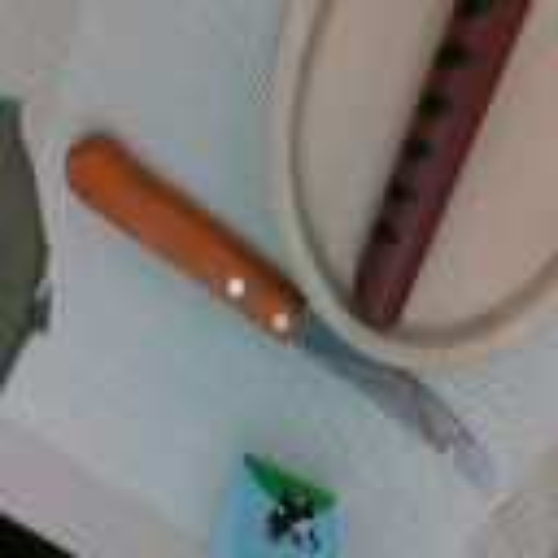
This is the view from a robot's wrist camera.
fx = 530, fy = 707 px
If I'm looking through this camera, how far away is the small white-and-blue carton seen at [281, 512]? 24.4 cm
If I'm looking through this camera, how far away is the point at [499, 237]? 20.0 cm
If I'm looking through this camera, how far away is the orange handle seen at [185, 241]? 20.3 cm
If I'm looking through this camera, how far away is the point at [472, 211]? 19.6 cm
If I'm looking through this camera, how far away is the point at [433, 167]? 17.6 cm
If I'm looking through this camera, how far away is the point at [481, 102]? 16.9 cm
